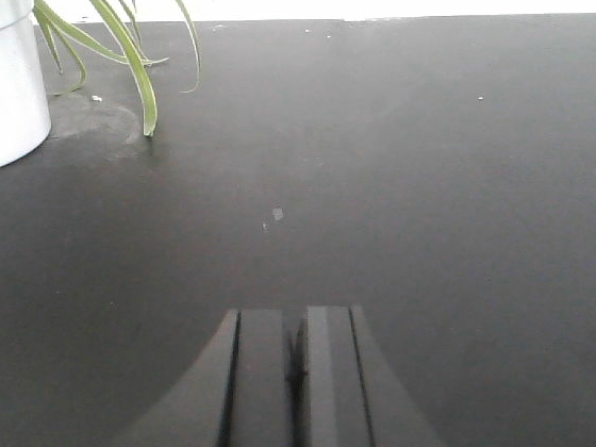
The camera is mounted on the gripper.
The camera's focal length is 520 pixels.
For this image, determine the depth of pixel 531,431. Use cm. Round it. 24 centimetres.
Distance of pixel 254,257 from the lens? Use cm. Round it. 34 centimetres.
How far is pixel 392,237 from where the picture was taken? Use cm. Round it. 35 centimetres.
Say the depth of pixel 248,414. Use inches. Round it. 3 inches.
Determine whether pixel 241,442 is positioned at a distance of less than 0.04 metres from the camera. Nope.
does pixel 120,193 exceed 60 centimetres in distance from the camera Nope.
